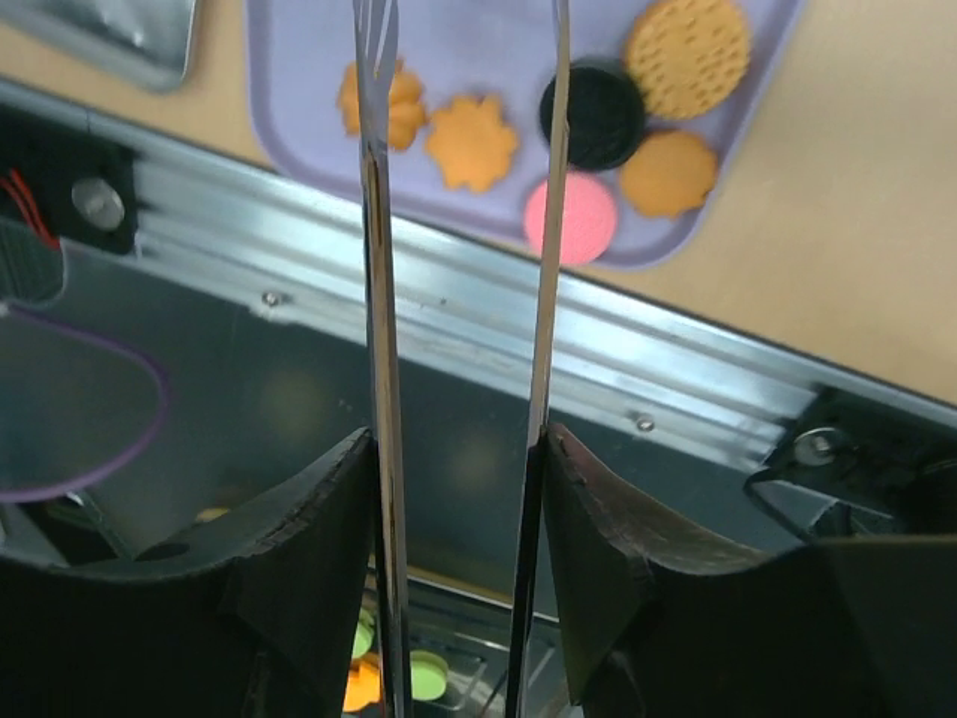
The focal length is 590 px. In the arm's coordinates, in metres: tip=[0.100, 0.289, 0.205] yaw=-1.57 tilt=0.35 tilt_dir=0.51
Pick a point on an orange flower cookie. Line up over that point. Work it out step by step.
Orange flower cookie: pixel (470, 142)
Where the gripper would land: (529, 221)
Offset right in the picture ~ -0.027 m
Offset up in the picture ~ 0.036 m
Picture right, in the arm's axes = (cos(yaw), sin(yaw)) = (cos(-1.57), sin(-1.57)) = (0.001, -1.000)
Picture up, in the arm's axes = (-sin(yaw), cos(yaw)) = (1.000, 0.001)
Move = offset right * picture right + offset up * picture up = -0.027 * (0.001, -1.000) + 0.036 * (1.000, 0.001) = (0.036, 0.027) m
Goal = tip + move = (0.100, 0.289) + (0.036, 0.027) = (0.136, 0.316) m
Distance to move = sqrt(0.036**2 + 0.027**2) = 0.045 m
Already lined up (within 0.02 m)? 0.045 >= 0.02, so no
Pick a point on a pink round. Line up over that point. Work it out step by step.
Pink round: pixel (589, 217)
Where the gripper would land: (529, 221)
Offset right in the picture ~ 0.029 m
Offset up in the picture ~ 0.003 m
Picture right, in the arm's axes = (cos(yaw), sin(yaw)) = (cos(-1.57), sin(-1.57)) = (0.001, -1.000)
Picture up, in the arm's axes = (-sin(yaw), cos(yaw)) = (1.000, 0.001)
Move = offset right * picture right + offset up * picture up = 0.029 * (0.001, -1.000) + 0.003 * (1.000, 0.001) = (0.003, -0.029) m
Goal = tip + move = (0.100, 0.289) + (0.003, -0.029) = (0.103, 0.260) m
Distance to move = sqrt(0.003**2 + (-0.029)**2) = 0.029 m
Already lined up (within 0.02 m)? 0.029 >= 0.02, so no
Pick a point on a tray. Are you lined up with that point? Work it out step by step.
Tray: pixel (467, 45)
Where the gripper would land: (529, 221)
Offset right in the picture ~ -0.030 m
Offset up in the picture ~ 0.075 m
Picture right, in the arm's axes = (cos(yaw), sin(yaw)) = (cos(-1.57), sin(-1.57)) = (0.001, -1.000)
Picture up, in the arm's axes = (-sin(yaw), cos(yaw)) = (1.000, 0.001)
Move = offset right * picture right + offset up * picture up = -0.030 * (0.001, -1.000) + 0.075 * (1.000, 0.001) = (0.075, 0.030) m
Goal = tip + move = (0.100, 0.289) + (0.075, 0.030) = (0.175, 0.319) m
Distance to move = sqrt(0.075**2 + 0.030**2) = 0.081 m
Lined up (within 0.02 m)? 0.081 >= 0.02, so no
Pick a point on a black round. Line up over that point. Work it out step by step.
Black round: pixel (606, 108)
Where the gripper would land: (529, 221)
Offset right in the picture ~ 0.032 m
Offset up in the picture ~ 0.053 m
Picture right, in the arm's axes = (cos(yaw), sin(yaw)) = (cos(-1.57), sin(-1.57)) = (0.001, -1.000)
Picture up, in the arm's axes = (-sin(yaw), cos(yaw)) = (1.000, 0.001)
Move = offset right * picture right + offset up * picture up = 0.032 * (0.001, -1.000) + 0.053 * (1.000, 0.001) = (0.053, -0.032) m
Goal = tip + move = (0.100, 0.289) + (0.053, -0.032) = (0.153, 0.257) m
Distance to move = sqrt(0.053**2 + (-0.032)**2) = 0.062 m
Already lined up (within 0.02 m)? 0.062 >= 0.02, so no
